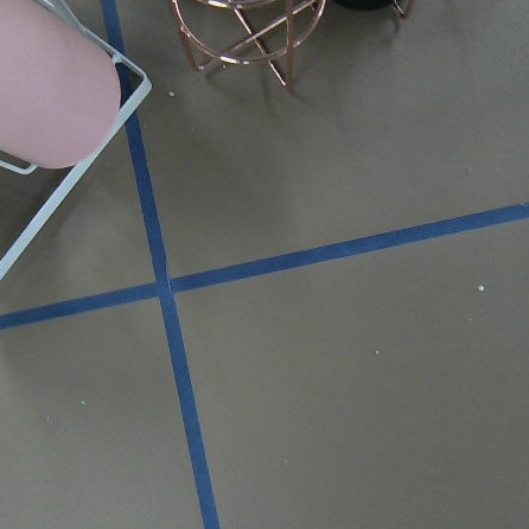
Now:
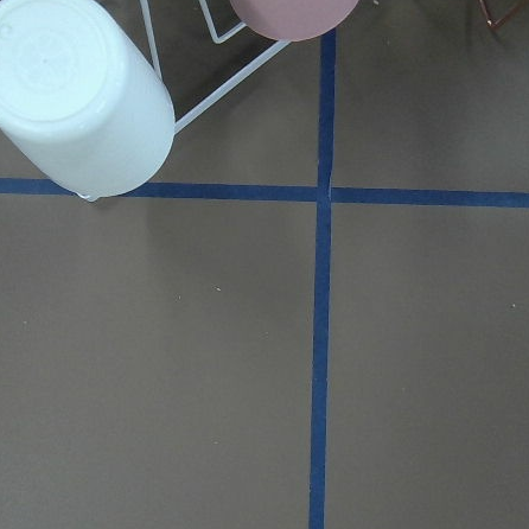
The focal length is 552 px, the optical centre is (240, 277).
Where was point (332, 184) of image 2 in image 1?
[170, 275]
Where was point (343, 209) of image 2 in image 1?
[186, 297]
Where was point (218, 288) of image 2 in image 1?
[84, 403]
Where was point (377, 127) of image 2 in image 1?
[201, 210]
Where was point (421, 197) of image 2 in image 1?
[259, 267]
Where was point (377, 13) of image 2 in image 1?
[176, 104]
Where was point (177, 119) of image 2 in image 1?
[12, 249]
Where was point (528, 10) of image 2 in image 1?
[321, 61]
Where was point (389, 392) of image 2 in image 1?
[273, 468]
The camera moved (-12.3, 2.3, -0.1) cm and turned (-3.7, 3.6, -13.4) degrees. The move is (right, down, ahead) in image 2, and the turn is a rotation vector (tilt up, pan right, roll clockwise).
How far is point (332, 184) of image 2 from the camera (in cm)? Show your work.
Same point in image 1: (170, 275)
Lens distortion: small
Corrected for the turn = (170, 275) rotated by (3.7, -3.6, 13.4) degrees = (141, 219)
Disparity in x = 141 - 332 = -191 px
Pixels from centre = 141 - 240 = -99 px
Depth = (focal length * move right - pixels from centre * move ahead) / disparity = (552 * (-12.3) - (-99) * (-0.1)) / (-191) = (-6789.6 - 9.9) / (-191) = -6799.5 / (-191) = 35.6 cm
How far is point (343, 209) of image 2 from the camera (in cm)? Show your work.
Same point in image 1: (186, 297)
Lens distortion: small
Corrected for the turn = (186, 297) rotated by (3.7, -3.6, 13.4) degrees = (152, 244)
Disparity in x = 152 - 343 = -191 px
Pixels from centre = 152 - 240 = -88 px
Depth = (focal length * move right - pixels from centre * move ahead) / disparity = (552 * (-12.3) - (-88) * (-0.1)) / (-191) = (-6789.6 - 8.8) / (-191) = -6798.4 / (-191) = 35.6 cm
